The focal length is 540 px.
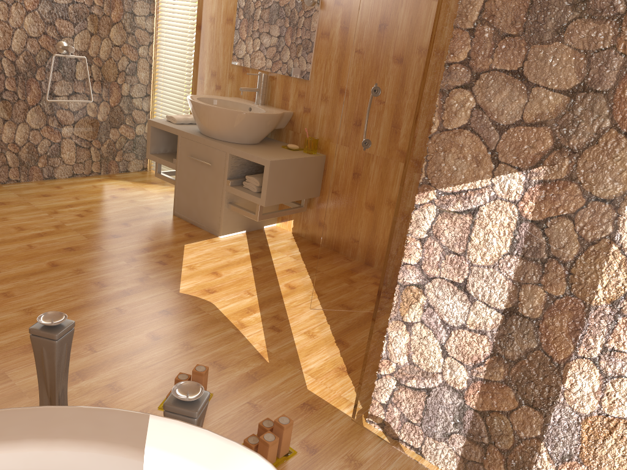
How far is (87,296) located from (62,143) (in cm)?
188

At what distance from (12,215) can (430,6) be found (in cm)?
258

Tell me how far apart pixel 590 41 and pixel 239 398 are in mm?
1515

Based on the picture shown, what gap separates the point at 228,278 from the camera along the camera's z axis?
282cm

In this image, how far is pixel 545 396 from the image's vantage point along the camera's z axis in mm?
1443

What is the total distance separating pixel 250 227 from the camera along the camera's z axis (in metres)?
3.52

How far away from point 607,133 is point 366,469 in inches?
46.2

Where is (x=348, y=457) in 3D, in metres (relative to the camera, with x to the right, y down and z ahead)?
(0.11, 0.71, 1.72)

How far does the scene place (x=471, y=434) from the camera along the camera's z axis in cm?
160

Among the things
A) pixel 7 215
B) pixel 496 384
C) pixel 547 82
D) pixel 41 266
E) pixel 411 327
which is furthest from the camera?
pixel 7 215

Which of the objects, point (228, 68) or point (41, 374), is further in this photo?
point (228, 68)

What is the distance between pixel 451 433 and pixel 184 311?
1292 millimetres

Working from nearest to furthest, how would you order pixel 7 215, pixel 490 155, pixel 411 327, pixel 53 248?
1. pixel 490 155
2. pixel 411 327
3. pixel 53 248
4. pixel 7 215

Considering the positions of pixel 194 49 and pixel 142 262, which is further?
pixel 194 49

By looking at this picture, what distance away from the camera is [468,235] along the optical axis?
59.2 inches

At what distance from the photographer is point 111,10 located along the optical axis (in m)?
3.83

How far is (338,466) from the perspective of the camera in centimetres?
168

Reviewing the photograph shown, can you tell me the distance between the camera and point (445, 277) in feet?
5.15

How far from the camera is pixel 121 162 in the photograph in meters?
4.29

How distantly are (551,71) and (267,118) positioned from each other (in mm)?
2112

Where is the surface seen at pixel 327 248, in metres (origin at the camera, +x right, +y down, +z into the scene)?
(0.07, 0.06, 2.48)

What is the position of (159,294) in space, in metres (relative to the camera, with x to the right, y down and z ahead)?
(-0.72, 0.28, 2.55)

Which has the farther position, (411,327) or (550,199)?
(411,327)
